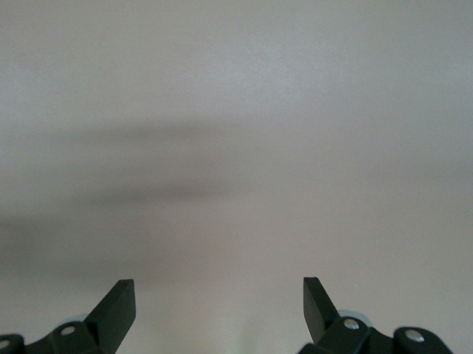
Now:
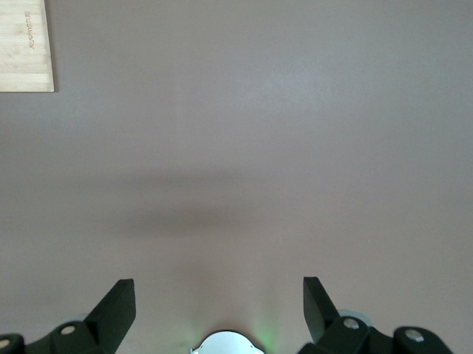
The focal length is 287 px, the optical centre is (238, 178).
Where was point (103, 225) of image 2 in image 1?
[42, 282]
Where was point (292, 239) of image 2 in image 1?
[270, 288]
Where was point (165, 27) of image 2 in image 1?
[105, 41]
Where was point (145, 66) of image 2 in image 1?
[83, 91]
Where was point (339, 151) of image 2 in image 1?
[325, 193]
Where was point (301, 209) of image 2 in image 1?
[280, 256]
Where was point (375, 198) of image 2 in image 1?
[363, 242]
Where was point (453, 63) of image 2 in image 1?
[456, 93]
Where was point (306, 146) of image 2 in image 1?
[286, 188]
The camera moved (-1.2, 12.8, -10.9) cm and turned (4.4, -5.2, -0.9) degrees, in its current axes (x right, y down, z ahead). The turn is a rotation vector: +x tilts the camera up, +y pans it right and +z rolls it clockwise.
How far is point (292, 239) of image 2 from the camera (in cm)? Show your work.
Same point in image 1: (270, 288)
Lens distortion: small
Corrected for the turn = (270, 288) rotated by (-4.4, 5.2, 0.9) degrees = (296, 317)
Disparity in y = 317 − 239 = 78 px
Pixels from centre = 317 − 178 = 139 px
Depth = (focal length × move down − pixels from centre × move ahead) / disparity = (287 × 12.8 − 139 × (-10.9)) / 78 = (3673.6 − (-1515.1)) / 78 = 5188.7 / 78 = 66.5 cm
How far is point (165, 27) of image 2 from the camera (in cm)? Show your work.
Same point in image 1: (105, 41)
Lens distortion: small
Corrected for the turn = (105, 41) rotated by (-4.4, 5.2, 0.9) degrees = (141, 70)
Disparity in y = 70 − 27 = 43 px
Pixels from centre = 70 − 178 = -108 px
Depth = (focal length × move down − pixels from centre × move ahead) / disparity = (287 × 12.8 − (-108) × (-10.9)) / 43 = (3673.6 − 1177.2) / 43 = 2496.4 / 43 = 58.1 cm
